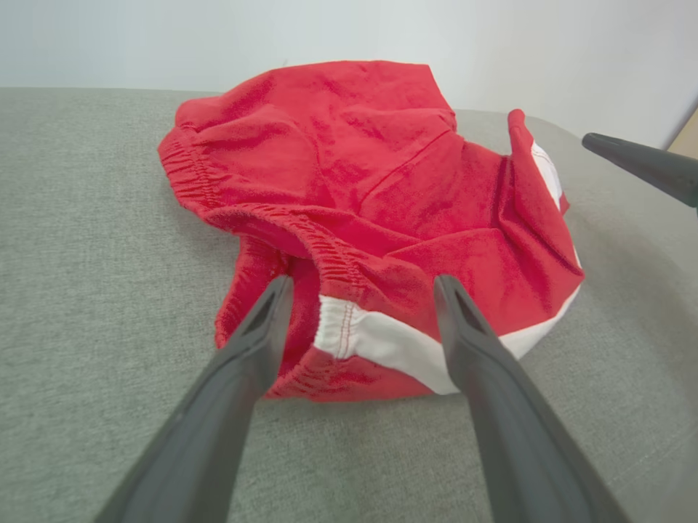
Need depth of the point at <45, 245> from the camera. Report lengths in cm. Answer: Close to 18.1cm.
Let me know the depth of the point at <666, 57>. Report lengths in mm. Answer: Approximately 913mm.
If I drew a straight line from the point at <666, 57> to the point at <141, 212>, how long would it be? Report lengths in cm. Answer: roughly 131.8cm
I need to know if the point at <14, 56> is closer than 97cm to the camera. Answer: Yes
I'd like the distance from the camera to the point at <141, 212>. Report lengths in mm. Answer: Around 210mm.
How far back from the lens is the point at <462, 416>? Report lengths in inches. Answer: It's about 6.6in away.
